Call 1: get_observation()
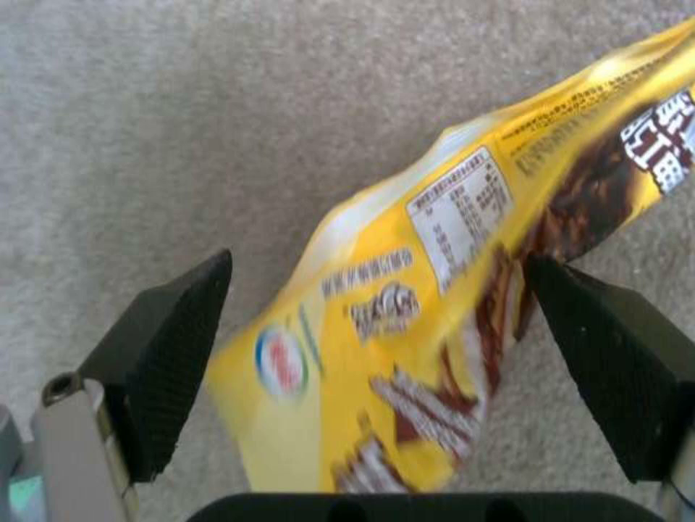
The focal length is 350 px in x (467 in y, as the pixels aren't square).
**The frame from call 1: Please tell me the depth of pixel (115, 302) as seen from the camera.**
34.4 cm

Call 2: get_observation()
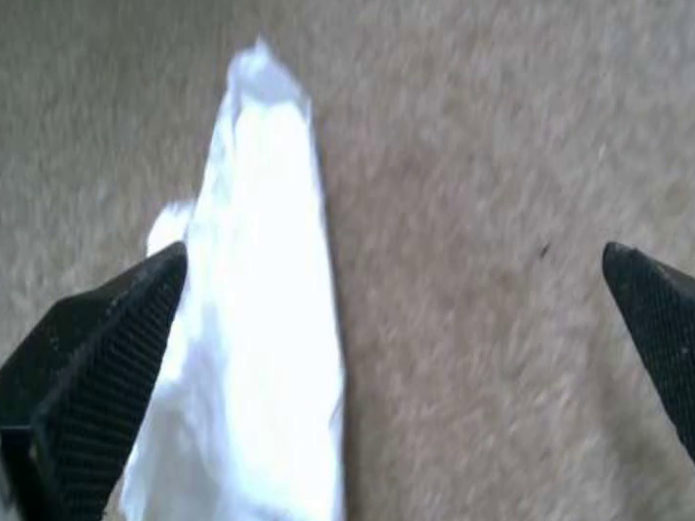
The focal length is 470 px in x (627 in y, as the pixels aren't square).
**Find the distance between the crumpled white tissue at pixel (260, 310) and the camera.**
14.4 cm

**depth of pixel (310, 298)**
14.4 cm

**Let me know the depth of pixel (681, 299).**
9.1 cm

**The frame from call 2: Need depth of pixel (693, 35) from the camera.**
17.4 cm

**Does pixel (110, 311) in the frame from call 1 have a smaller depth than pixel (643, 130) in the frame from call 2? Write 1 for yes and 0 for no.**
0

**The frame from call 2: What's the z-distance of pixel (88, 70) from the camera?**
18.4 cm

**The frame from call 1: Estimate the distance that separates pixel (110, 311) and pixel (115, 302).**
0.8 cm

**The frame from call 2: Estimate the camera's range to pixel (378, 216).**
15.8 cm

